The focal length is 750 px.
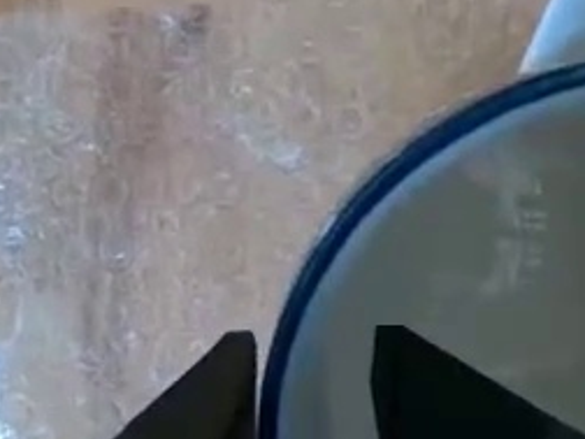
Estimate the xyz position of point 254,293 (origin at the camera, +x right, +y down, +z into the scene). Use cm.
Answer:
(-1.0, 1.9, 19.0)

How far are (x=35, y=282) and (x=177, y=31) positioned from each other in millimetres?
75

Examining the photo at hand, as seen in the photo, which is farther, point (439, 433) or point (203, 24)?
point (203, 24)

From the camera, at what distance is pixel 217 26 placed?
0.181 m

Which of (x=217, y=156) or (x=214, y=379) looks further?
(x=217, y=156)

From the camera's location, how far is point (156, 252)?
0.627ft

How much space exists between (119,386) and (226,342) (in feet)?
0.361

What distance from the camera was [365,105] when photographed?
0.590ft

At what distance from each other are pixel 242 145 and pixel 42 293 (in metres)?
0.067

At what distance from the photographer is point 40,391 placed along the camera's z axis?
0.661 ft

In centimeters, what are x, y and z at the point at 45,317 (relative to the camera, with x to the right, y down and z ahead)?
(-6.6, 2.6, 19.8)

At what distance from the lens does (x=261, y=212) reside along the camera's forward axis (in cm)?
18.7

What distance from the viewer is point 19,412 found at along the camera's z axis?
0.667 ft

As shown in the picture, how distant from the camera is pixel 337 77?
17.9 cm

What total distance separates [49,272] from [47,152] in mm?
32

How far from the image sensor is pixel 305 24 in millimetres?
178

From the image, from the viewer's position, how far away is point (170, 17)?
7.14 inches

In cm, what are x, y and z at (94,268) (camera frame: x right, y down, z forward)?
(-5.2, 1.3, 19.4)

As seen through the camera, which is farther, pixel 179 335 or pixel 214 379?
pixel 179 335

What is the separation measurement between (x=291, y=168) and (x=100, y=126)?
0.049m

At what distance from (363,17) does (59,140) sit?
0.081m
